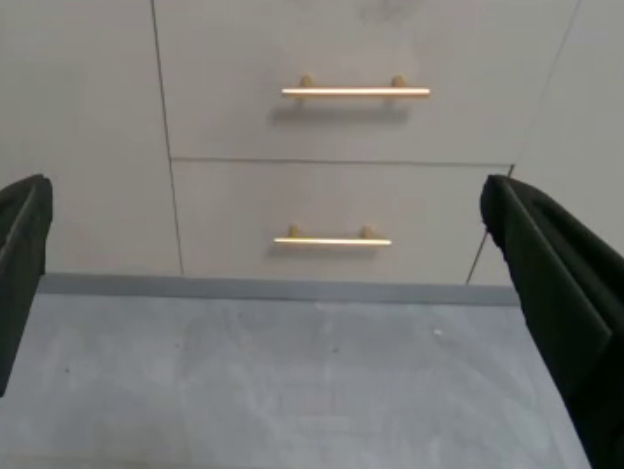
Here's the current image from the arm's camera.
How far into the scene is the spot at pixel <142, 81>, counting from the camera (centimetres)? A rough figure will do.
54 centimeters
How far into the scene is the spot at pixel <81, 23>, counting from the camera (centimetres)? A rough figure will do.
50 centimeters
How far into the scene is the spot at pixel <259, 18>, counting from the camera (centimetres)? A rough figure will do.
51 centimeters
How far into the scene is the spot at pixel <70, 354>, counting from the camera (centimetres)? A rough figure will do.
77 centimeters
